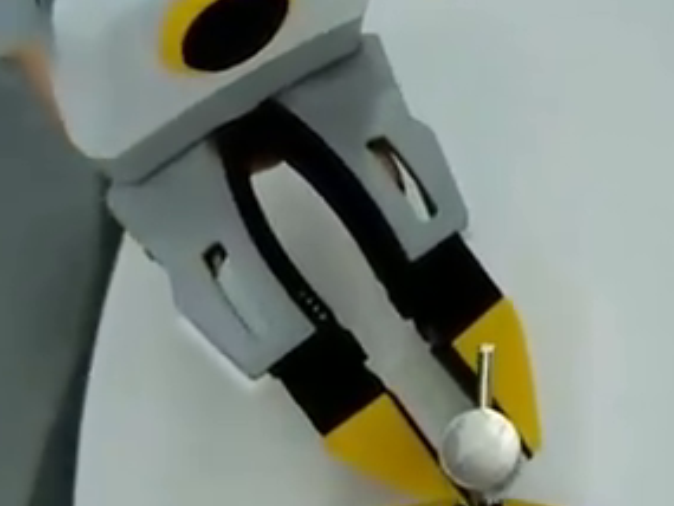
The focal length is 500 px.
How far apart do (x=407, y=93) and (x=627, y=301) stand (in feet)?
0.484

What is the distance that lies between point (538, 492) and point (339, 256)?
0.401 ft

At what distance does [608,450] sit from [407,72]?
0.206m

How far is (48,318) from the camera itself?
269 mm

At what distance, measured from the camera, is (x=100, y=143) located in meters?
0.090

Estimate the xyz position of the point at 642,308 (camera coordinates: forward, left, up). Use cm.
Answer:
(16.5, -11.6, -2.1)

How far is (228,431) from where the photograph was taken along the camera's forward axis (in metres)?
0.190

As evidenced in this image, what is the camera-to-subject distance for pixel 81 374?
282mm

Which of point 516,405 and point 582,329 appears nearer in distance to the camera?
point 516,405

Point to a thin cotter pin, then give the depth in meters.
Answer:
(485, 379), 0.117 meters

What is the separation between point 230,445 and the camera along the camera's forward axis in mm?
187

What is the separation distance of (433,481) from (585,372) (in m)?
0.080

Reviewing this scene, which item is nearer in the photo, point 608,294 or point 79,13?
point 79,13

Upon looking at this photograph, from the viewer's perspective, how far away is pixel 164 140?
0.104 metres

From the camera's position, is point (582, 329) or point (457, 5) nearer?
point (582, 329)

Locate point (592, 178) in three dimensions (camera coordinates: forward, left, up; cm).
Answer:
(19.6, -10.9, 3.4)

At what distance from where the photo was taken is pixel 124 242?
25.1 cm

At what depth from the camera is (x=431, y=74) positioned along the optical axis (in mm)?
248
